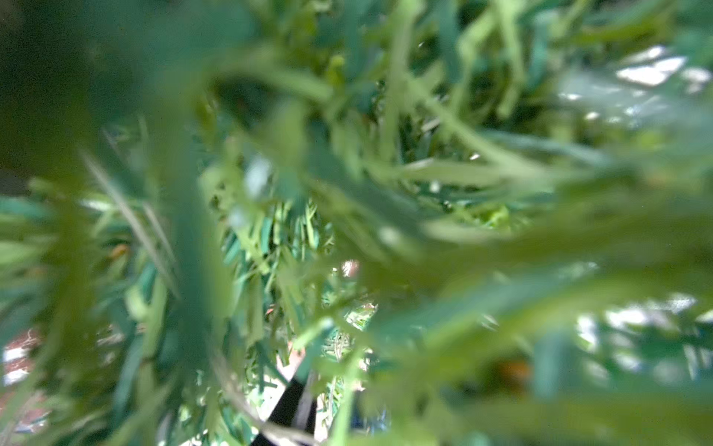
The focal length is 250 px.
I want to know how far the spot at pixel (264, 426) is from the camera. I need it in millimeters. About 61 millimeters from the camera.
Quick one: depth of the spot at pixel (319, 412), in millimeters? It's about 132 millimeters away.
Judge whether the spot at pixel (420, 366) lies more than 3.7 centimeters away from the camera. yes
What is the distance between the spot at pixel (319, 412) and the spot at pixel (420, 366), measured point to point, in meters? About 0.082 meters apart.
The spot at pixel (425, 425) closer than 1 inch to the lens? no
